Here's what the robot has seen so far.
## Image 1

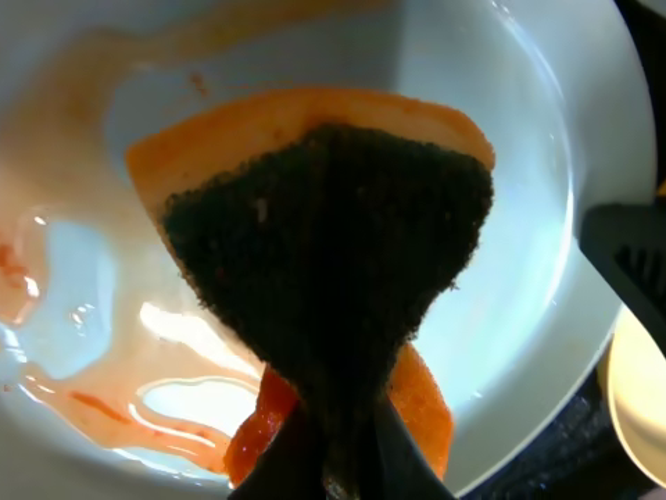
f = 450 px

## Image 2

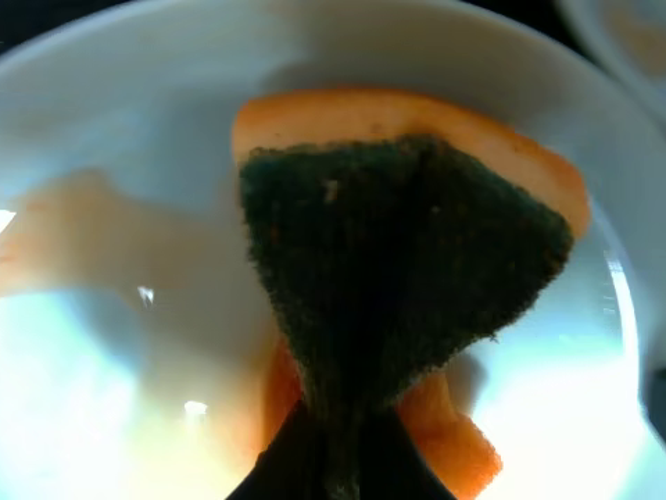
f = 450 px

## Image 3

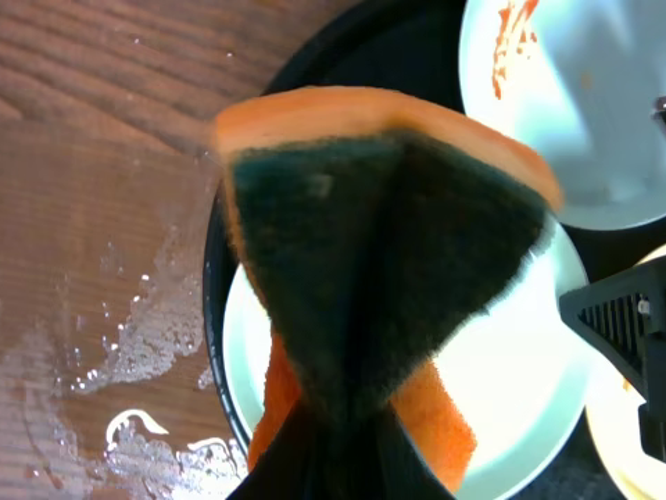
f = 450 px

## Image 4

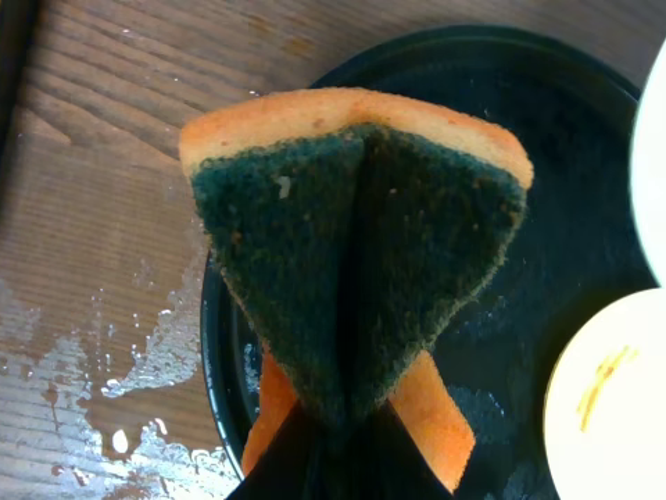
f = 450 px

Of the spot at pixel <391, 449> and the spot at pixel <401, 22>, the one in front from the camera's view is the spot at pixel <391, 449>.
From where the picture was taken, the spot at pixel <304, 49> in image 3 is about 231 millimetres away.
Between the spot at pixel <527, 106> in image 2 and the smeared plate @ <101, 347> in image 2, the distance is 105 millimetres.
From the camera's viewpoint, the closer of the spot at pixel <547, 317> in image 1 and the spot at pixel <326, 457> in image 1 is the spot at pixel <326, 457> in image 1.
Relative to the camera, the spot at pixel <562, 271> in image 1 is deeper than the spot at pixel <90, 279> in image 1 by 40 millimetres.
